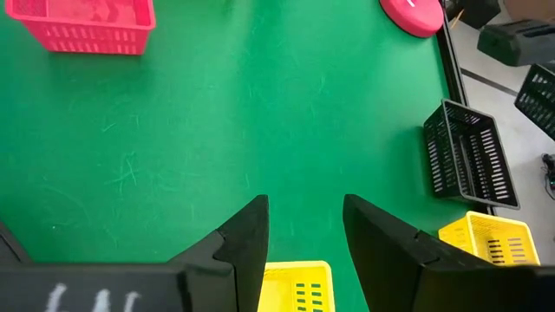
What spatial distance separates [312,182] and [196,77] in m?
0.187

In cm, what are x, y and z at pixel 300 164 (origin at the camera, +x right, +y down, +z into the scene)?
(2.5, 0.9, 34.4)

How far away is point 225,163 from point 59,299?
0.902 ft

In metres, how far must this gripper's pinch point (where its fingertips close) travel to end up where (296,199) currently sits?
0.218

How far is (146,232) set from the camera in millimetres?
258

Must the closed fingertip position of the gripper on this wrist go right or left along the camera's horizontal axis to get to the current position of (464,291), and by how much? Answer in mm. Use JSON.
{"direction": "right", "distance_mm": 20}

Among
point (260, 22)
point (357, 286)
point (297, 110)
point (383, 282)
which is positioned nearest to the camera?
point (383, 282)

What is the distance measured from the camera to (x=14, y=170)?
238 millimetres

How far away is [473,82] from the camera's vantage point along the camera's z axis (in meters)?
2.110

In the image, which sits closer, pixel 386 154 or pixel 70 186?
pixel 70 186

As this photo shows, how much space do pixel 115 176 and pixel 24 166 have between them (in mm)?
71

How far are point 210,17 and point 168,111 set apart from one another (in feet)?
0.511

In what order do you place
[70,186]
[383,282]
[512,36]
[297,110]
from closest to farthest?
[383,282]
[512,36]
[70,186]
[297,110]

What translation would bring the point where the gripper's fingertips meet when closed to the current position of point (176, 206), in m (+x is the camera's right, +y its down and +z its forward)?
(-0.111, 0.030, 0.166)

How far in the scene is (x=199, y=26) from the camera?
0.365 m

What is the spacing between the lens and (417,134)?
17.41 inches

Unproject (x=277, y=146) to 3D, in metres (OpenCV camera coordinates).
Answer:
(-0.003, -0.013, 0.342)

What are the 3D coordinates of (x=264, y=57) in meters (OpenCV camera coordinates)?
(-0.021, -0.136, 0.385)

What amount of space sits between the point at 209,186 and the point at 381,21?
44.6 cm

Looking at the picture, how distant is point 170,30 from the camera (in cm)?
34.5

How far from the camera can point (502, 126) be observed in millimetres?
2060

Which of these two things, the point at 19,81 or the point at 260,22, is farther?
the point at 260,22

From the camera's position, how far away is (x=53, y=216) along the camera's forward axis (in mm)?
236

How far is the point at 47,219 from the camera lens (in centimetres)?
23.4

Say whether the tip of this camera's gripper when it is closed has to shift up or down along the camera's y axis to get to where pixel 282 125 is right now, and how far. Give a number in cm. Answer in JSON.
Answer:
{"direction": "up", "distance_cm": 5.8}

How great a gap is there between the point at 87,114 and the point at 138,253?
0.145 metres
